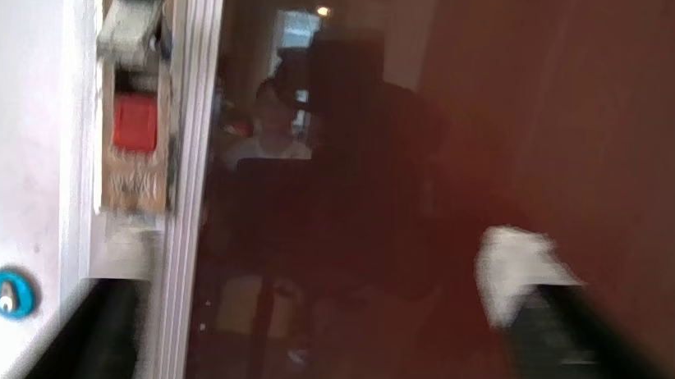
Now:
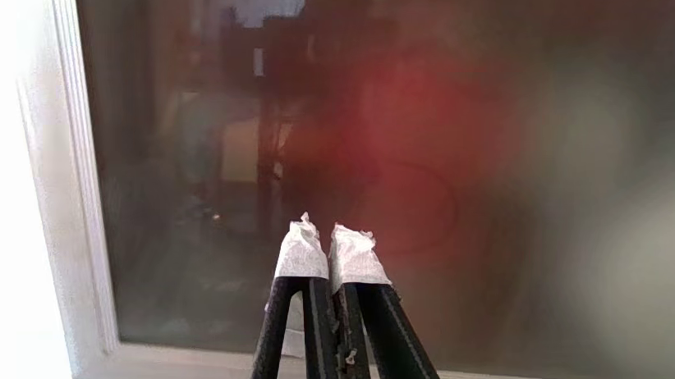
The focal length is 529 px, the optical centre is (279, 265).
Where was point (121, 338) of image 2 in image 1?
out of view
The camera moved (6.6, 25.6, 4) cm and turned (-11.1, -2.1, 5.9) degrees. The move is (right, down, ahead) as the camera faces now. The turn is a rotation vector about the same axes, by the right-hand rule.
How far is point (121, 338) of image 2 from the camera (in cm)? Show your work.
Same point in image 1: out of view, so can't triangulate
Depth by eye ≈ 37.5 cm
